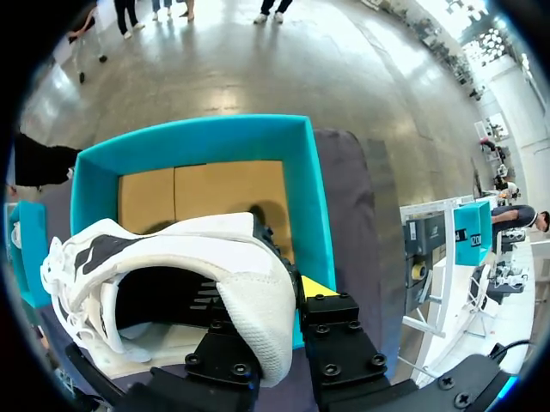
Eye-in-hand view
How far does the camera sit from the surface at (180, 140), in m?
about 0.20 metres

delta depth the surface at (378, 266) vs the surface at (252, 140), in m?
about 0.14 metres

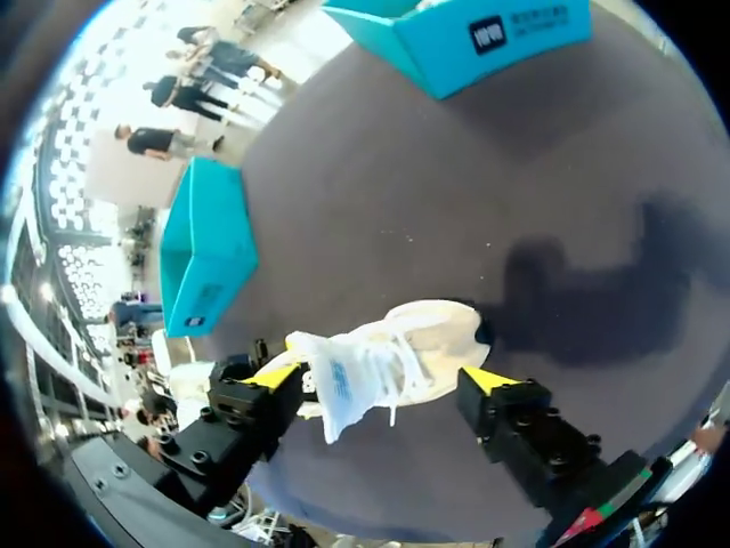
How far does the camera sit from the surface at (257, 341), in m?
about 0.33 metres

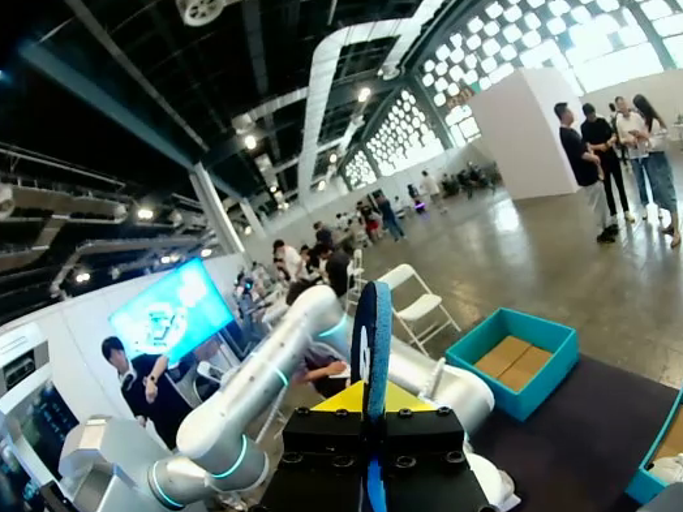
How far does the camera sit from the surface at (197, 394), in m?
about 2.89 metres

